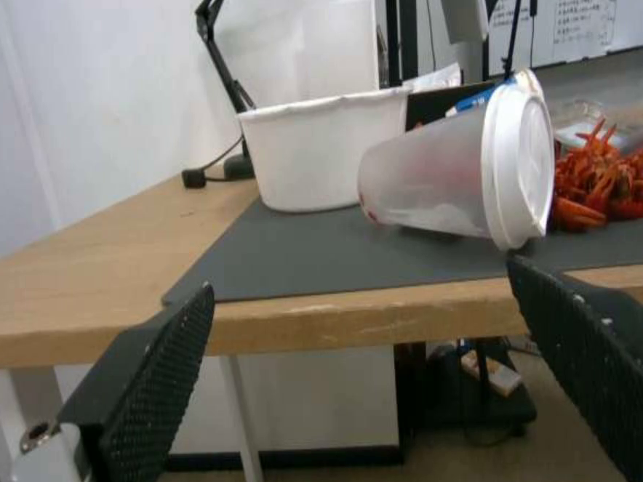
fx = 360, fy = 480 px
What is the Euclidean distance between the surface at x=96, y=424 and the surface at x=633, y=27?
3.160 m
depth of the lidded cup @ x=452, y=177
0.250 m
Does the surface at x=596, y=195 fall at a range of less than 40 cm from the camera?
yes
